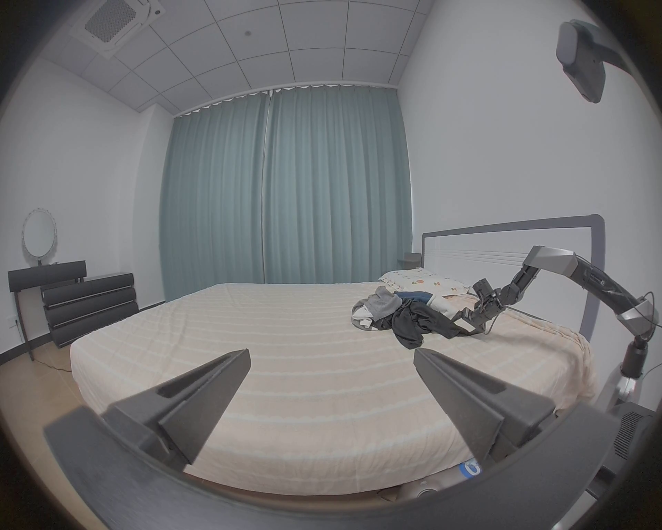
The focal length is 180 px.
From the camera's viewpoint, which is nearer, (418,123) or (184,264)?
(418,123)

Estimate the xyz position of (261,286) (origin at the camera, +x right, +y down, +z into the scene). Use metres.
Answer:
(-0.606, 0.194, 1.516)

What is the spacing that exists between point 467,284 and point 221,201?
255.3 centimetres

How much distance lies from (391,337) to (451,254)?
958 mm

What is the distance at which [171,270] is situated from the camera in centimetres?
197.7

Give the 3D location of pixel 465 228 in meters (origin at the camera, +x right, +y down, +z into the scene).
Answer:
(0.909, -0.244, 1.013)

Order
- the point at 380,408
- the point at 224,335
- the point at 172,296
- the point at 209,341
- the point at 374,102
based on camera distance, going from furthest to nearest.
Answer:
the point at 172,296 → the point at 374,102 → the point at 224,335 → the point at 209,341 → the point at 380,408

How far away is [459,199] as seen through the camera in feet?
3.506

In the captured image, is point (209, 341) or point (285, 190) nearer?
point (209, 341)

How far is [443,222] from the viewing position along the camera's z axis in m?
1.306

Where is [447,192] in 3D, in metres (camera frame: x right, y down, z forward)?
(0.926, -0.570, 1.206)

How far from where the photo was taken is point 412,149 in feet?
5.567

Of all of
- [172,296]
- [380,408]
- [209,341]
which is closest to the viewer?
[380,408]

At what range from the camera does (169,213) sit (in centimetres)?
189.1

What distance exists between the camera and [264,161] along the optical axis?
6.031 ft

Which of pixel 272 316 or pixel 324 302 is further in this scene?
pixel 324 302

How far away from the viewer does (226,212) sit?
6.245 feet

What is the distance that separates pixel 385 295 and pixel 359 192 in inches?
57.91

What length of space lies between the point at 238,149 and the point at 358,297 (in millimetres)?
2202

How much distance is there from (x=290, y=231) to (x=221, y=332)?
1452 millimetres

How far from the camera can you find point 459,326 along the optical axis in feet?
1.858

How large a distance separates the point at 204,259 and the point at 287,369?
6.994ft

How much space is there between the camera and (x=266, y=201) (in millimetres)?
1893
